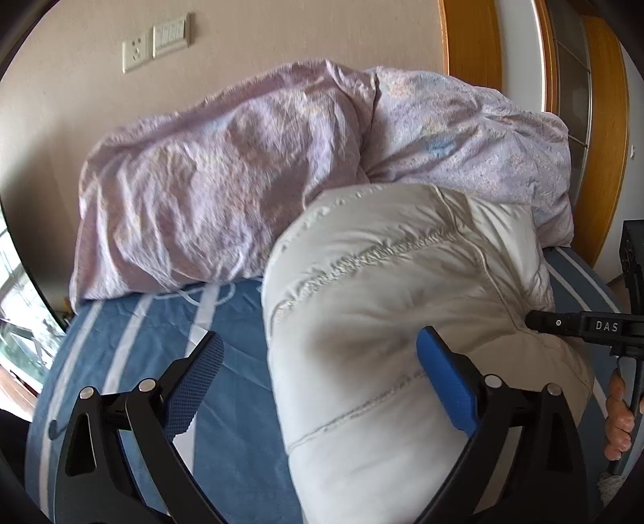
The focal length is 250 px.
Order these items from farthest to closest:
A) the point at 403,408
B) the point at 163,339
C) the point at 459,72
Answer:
the point at 459,72 > the point at 163,339 > the point at 403,408

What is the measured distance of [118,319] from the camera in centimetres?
30.6

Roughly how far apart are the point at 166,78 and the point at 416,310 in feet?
1.842

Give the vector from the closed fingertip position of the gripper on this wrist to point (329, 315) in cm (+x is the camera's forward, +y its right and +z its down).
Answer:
(0.4, 0.5, -0.5)

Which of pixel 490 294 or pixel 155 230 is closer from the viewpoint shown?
pixel 490 294

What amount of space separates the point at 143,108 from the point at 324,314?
54.9cm

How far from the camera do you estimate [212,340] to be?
96 mm

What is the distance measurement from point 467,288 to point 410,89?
0.337 meters

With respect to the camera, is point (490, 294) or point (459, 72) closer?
point (490, 294)

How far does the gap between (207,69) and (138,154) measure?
204mm

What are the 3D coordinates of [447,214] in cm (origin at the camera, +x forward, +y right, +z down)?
(17.6, 10.1, -3.8)

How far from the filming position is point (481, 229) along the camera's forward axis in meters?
0.174

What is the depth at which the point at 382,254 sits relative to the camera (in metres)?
0.150

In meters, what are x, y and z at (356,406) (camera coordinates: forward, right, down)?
(0.097, 0.016, 0.065)

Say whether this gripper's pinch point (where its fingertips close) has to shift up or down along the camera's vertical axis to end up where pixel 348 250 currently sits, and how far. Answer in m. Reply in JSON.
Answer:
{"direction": "up", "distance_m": 0.042}

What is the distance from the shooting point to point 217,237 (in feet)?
1.037

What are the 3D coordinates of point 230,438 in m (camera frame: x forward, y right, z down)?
(0.183, -0.087, 0.169)

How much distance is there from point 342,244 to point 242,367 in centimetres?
18.9

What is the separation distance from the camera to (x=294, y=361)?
0.131 meters

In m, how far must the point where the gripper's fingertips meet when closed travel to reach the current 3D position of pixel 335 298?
0.019

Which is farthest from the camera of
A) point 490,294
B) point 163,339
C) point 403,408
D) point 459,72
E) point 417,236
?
point 459,72

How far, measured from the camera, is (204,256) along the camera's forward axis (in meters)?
0.328

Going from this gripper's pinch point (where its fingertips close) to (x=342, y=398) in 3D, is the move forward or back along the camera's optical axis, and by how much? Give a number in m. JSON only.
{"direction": "back", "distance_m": 0.028}

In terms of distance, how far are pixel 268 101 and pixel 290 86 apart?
1.71 inches

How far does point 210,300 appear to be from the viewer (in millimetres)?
345

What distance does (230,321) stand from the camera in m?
0.312

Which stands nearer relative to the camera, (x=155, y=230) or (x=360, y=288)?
(x=360, y=288)
